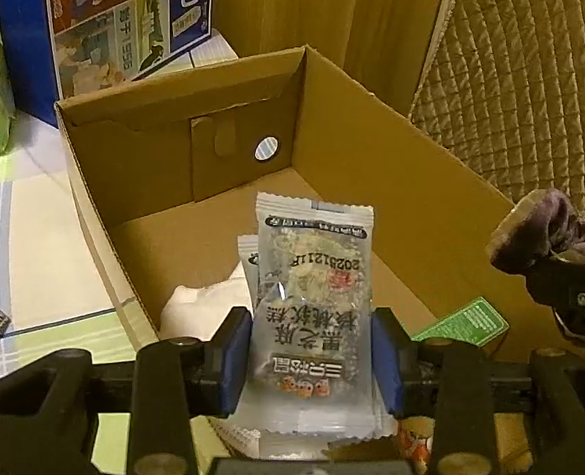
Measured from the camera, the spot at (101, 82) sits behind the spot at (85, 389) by 437 millimetres.
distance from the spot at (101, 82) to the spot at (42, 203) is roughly 168 millimetres
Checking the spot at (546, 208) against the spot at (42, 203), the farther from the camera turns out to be the spot at (42, 203).
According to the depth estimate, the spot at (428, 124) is 901 millimetres from the camera.
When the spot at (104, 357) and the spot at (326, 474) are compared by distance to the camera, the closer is the spot at (326, 474).
